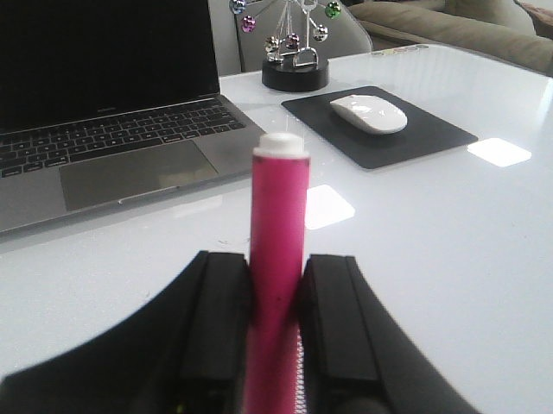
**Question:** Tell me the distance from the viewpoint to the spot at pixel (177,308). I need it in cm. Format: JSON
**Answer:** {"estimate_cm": 8.7}

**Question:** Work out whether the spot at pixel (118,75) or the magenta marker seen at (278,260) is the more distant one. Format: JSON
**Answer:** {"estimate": "spot at pixel (118,75)"}

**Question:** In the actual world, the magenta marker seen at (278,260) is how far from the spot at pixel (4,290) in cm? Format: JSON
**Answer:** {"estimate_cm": 27.8}

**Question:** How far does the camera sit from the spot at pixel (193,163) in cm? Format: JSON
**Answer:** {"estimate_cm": 43.5}

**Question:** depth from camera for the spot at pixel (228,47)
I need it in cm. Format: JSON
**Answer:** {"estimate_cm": 86.0}

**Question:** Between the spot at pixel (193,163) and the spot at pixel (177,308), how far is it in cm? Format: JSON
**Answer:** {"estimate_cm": 35.7}

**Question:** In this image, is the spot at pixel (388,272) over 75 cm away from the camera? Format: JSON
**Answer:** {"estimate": false}

